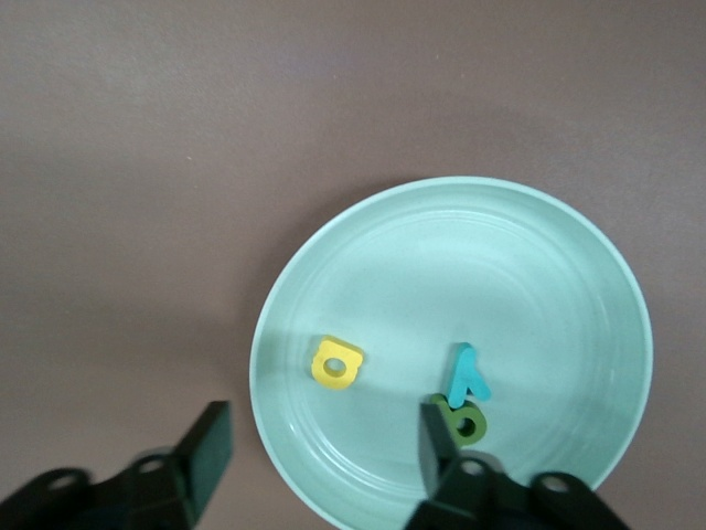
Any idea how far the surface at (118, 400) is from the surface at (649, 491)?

Just about 314 millimetres.

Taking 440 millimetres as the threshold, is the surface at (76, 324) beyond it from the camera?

Nope.

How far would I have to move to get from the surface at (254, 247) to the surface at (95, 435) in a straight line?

Around 141 millimetres, point to point.

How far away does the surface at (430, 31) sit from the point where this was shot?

Somewhere near 203 millimetres.

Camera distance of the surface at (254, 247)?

About 220 millimetres from the camera.

